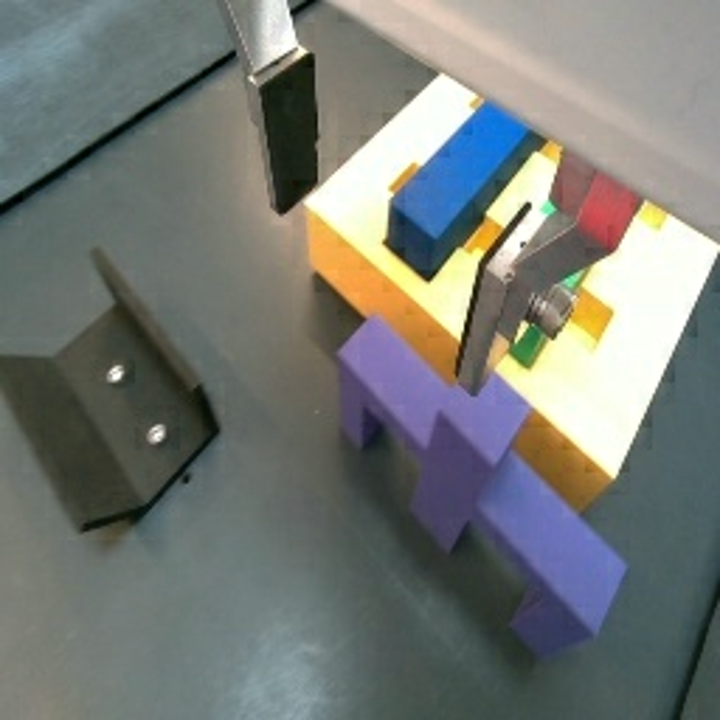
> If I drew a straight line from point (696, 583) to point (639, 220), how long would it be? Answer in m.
0.178
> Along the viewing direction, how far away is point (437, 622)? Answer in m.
0.248
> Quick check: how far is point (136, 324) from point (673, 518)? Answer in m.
0.362
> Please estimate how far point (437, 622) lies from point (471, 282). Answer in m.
0.154
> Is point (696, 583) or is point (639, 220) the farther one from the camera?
point (639, 220)
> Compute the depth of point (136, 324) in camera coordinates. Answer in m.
0.298
